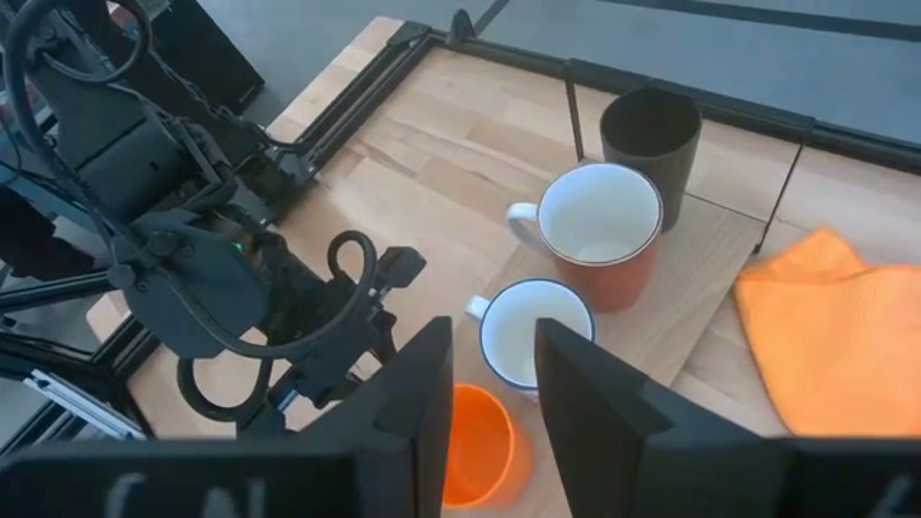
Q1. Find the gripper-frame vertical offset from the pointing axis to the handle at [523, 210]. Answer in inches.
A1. 2.0 inches down

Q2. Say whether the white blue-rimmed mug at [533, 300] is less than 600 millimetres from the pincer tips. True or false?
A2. True

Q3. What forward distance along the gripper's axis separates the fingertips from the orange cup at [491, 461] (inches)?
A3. 8.6 inches

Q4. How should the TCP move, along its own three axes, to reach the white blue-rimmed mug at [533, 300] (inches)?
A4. 1.8 inches right, 4.0 inches down and 9.0 inches forward

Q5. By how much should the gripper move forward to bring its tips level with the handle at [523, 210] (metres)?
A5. 0.302 metres

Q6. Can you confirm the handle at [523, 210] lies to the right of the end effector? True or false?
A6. True

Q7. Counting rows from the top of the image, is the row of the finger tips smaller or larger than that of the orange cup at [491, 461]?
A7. Smaller

